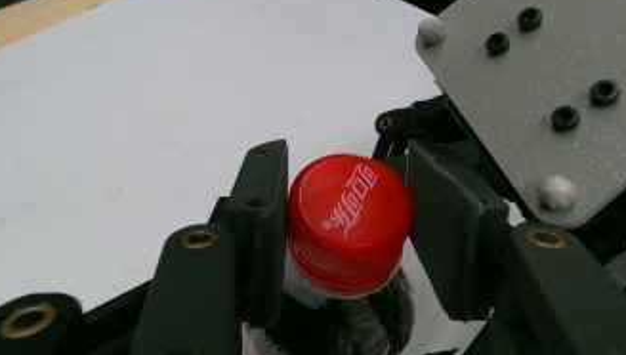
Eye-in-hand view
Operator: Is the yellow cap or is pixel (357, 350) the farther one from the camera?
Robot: I don't see the yellow cap anywhere in the frame.
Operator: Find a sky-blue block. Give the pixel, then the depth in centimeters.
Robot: I can't find the sky-blue block in this picture.
